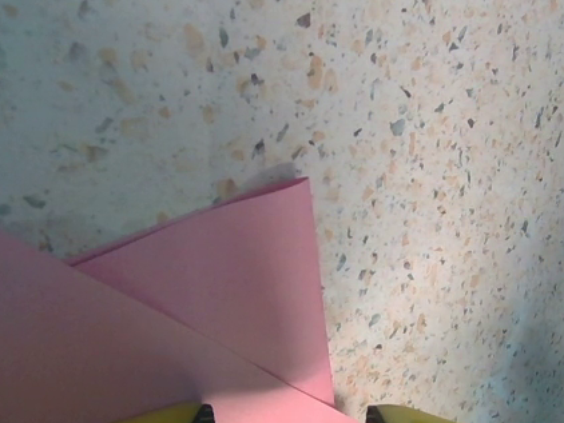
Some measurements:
distance from camera to the point at x=449, y=231 (mm)? -> 130 mm
How far from the camera would you say the point at x=178, y=34 is (mm)? -> 74 mm
What is the true 3D distance from the point at x=330, y=99 to the point at x=275, y=132 (mm)? -> 14 mm
Let me know the depth of the point at x=275, y=132. Measure in mm. -> 89 mm
